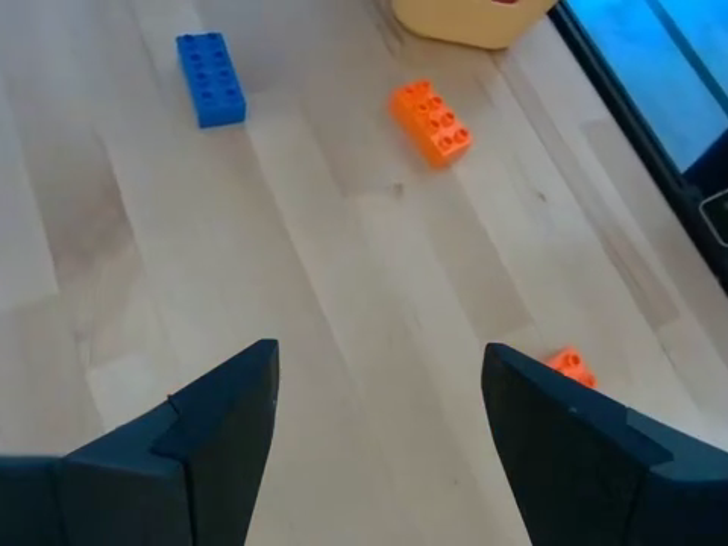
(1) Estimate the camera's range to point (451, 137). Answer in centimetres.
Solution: 37.2 cm
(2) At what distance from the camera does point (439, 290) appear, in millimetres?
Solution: 345 mm
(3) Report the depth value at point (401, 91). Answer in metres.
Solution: 0.376 m
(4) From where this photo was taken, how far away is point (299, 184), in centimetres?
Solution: 34.5 cm
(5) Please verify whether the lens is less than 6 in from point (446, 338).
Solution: No
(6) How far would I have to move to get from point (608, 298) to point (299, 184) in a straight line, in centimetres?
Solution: 24.9 cm
